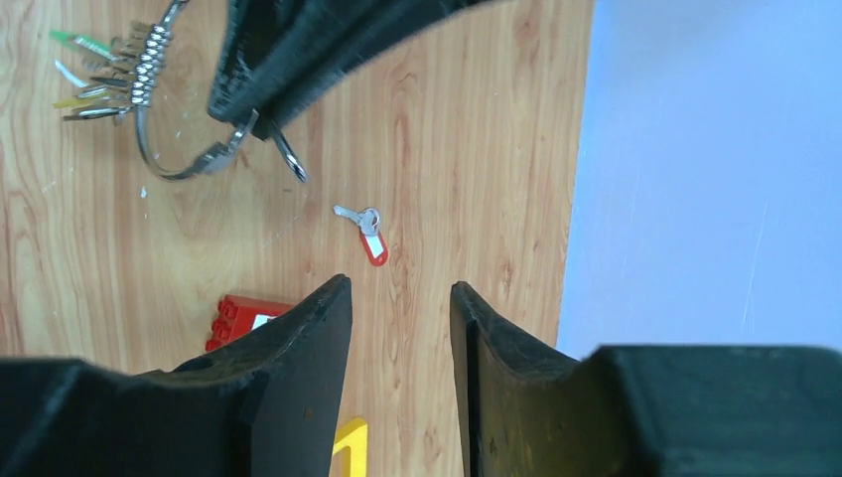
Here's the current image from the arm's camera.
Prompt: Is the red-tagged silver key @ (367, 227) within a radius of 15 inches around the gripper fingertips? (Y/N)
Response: Y

